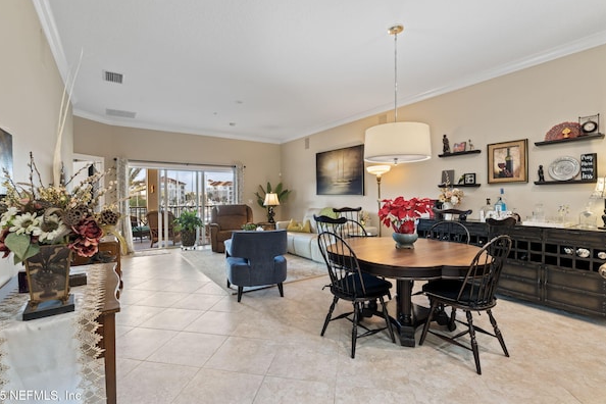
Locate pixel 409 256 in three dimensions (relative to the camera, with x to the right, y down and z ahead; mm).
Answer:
(890, 456, 2483)

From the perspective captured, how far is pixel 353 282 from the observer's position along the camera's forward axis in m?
2.58

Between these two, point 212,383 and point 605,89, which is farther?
point 605,89

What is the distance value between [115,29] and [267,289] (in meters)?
3.46

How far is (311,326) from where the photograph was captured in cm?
290

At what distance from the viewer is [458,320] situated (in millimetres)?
2911

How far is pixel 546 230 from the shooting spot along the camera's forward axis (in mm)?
3259

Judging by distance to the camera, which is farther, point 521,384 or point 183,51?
point 183,51

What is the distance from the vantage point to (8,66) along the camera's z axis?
179cm

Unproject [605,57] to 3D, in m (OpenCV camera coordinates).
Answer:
(3.19, -1.53, 3.16)

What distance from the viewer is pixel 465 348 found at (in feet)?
7.84

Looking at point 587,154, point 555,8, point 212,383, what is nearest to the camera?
point 212,383

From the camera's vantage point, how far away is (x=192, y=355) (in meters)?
2.39

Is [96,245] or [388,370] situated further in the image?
[388,370]

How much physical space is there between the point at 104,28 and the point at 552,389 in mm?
4760

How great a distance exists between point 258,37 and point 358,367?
3.24 m

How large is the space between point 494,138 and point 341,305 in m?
3.05

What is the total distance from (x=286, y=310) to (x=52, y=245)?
8.08 feet

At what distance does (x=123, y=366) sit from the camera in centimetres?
222

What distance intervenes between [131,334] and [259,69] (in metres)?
3.40

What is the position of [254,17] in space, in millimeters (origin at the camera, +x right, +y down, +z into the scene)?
(-462, -1743, 2717)

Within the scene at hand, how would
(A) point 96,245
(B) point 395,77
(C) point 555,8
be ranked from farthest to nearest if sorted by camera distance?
1. (B) point 395,77
2. (C) point 555,8
3. (A) point 96,245

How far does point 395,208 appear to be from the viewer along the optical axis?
2.72 m
